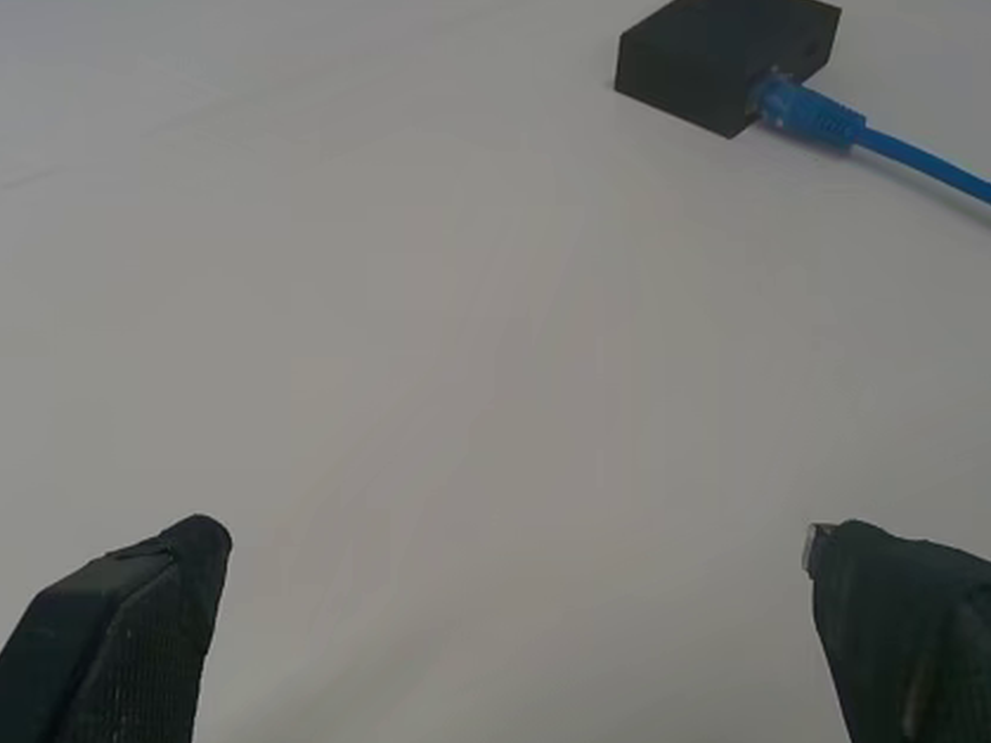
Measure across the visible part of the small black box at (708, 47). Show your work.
Physical size ~ 5.2 cm
Edges: (639, 25), (805, 79)
Size in the image = sqrt((805 - 639)**2 + (79 - 25)**2) = 175 px
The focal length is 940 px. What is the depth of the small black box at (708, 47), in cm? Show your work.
Depth = focal length * physical size / size in the image = 940 * 5.2 / 175 = 27.9 cm
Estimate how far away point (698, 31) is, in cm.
27.2
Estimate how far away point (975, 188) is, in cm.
23.4
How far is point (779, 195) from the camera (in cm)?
24.8
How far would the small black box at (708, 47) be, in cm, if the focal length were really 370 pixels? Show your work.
Depth = focal length * physical size / size in the image = 370 * 5.2 / 175 = 11.0 cm
